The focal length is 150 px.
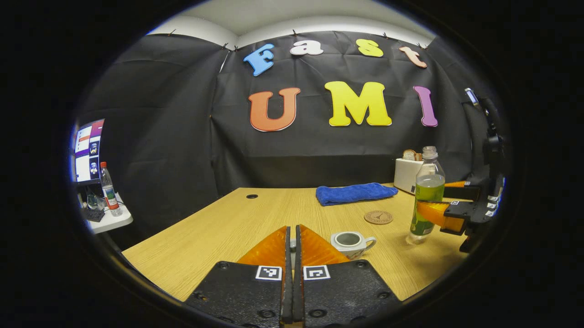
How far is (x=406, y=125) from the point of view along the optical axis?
571mm

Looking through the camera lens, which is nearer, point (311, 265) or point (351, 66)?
point (311, 265)

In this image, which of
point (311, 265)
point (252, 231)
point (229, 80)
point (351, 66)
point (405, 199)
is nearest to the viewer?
point (311, 265)

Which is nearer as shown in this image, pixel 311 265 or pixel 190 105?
pixel 311 265

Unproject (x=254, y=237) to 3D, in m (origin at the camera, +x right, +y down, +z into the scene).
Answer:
(-0.089, 0.195, 0.304)

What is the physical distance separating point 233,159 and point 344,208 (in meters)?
0.680

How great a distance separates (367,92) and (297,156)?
56.2 cm

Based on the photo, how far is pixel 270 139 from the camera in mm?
766

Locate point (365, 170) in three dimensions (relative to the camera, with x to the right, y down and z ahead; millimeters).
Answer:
(371, 22, 668)

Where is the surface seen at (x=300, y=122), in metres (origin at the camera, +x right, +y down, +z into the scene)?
(0.046, -0.261, 0.728)

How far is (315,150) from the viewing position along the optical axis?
713 millimetres

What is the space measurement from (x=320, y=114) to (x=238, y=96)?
53.5cm

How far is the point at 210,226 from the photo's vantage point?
33.9cm

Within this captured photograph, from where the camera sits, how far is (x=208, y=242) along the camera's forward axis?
10.12 inches

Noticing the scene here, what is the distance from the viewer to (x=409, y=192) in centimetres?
47.3

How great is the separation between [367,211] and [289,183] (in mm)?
450

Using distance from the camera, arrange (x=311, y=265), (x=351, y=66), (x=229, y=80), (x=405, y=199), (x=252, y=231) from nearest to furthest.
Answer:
(x=311, y=265)
(x=252, y=231)
(x=405, y=199)
(x=351, y=66)
(x=229, y=80)

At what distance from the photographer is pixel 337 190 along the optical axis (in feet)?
1.934

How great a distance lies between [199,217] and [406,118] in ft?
3.476

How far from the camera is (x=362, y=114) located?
0.642 m

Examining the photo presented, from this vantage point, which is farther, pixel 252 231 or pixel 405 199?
pixel 405 199

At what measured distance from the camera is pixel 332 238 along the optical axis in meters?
0.202

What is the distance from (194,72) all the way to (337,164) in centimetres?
113.4
